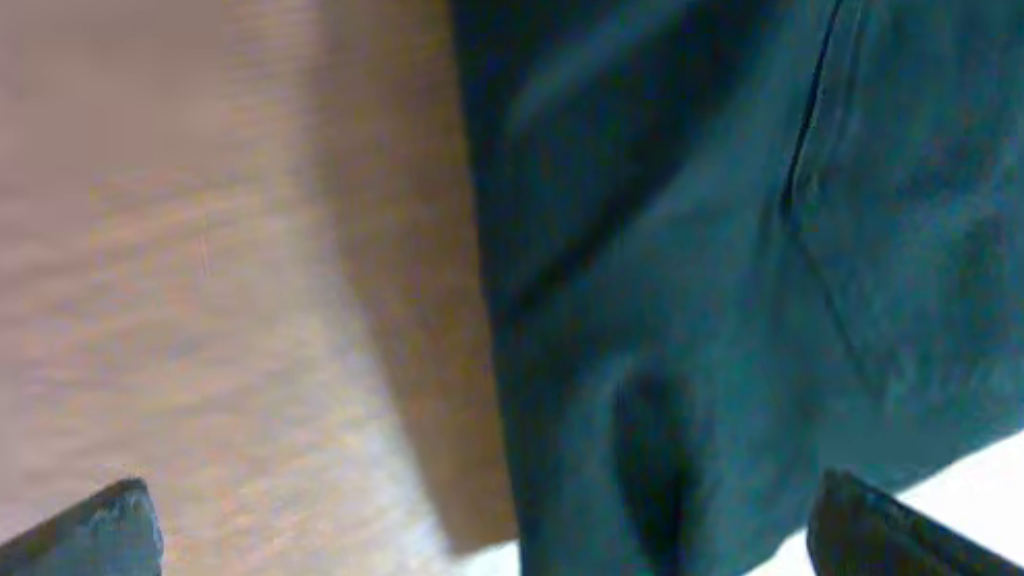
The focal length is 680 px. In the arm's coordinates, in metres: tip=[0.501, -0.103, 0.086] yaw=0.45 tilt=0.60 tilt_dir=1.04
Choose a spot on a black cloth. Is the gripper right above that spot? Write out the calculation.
Black cloth: at (807, 110)
Going straight down, the gripper lands at: (305, 356)
Error right in the picture ≈ 0.105 m
Error up in the picture ≈ 0.065 m
Picture right, in the arm's axes = (cos(yaw), sin(yaw)) = (cos(0.45), sin(0.45)) = (0.900, 0.435)
Picture up, in the arm's axes = (-sin(yaw), cos(yaw)) = (-0.435, 0.900)
Move = error right × picture right + error up × picture up = 0.105 × (0.900, 0.435) + 0.065 × (-0.435, 0.900) = (0.066, 0.104) m
Target = tip + move = (0.501, -0.103) + (0.066, 0.104) = (0.567, 0.001) m
Length of the move = √(0.066² + 0.104²) = 0.123 m
Lined up (within 0.02 m)? 0.123 ≥ 0.02, so no
